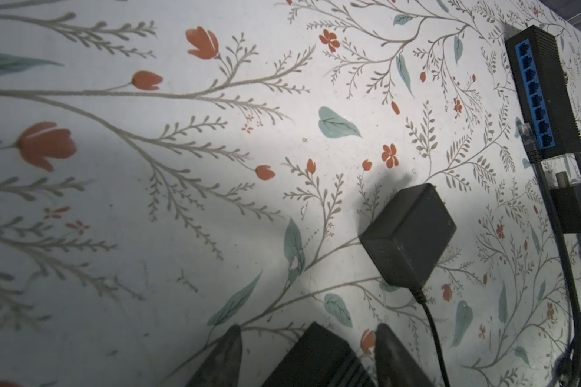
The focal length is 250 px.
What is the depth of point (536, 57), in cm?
27.9
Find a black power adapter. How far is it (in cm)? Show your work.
Position in the image: (408, 234)
Opposite edges: (381, 273), (442, 202)
Size in the image = √((442 − 381)² + (273 − 202)²) = 94 px
Actual size ≈ 5.4 cm
Distance = focal length × actual size ÷ size in the image = 250 × 5.4 ÷ 94 = 14.4 cm
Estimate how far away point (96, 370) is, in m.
0.086
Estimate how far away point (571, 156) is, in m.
0.356
